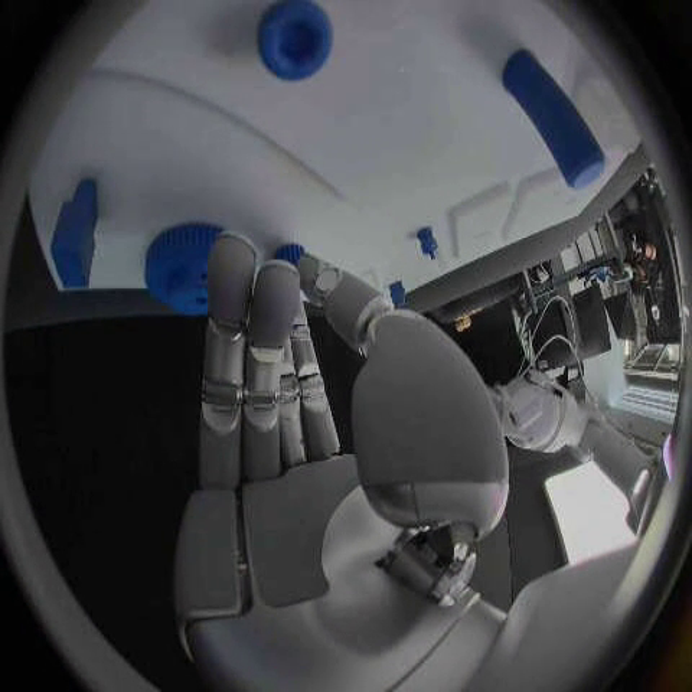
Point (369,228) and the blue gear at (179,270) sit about twelve centimetres from each other.
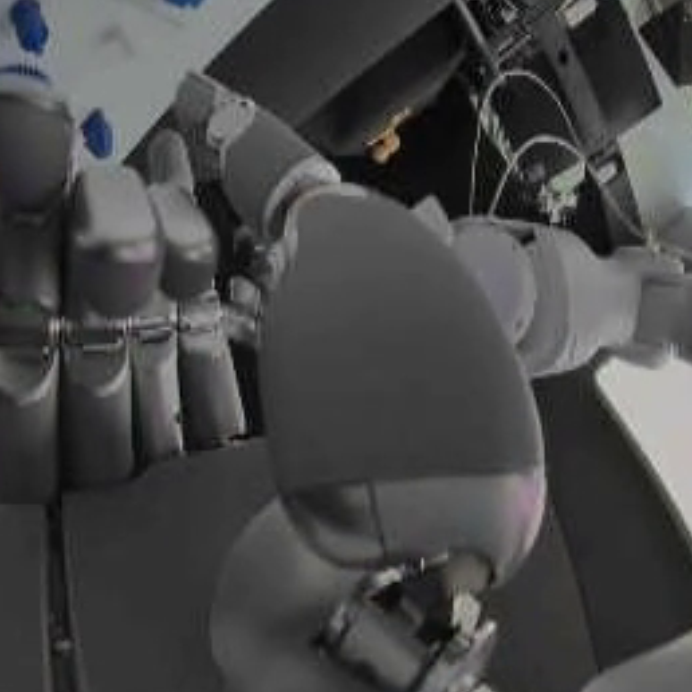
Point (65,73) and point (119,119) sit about eight centimetres from each other.
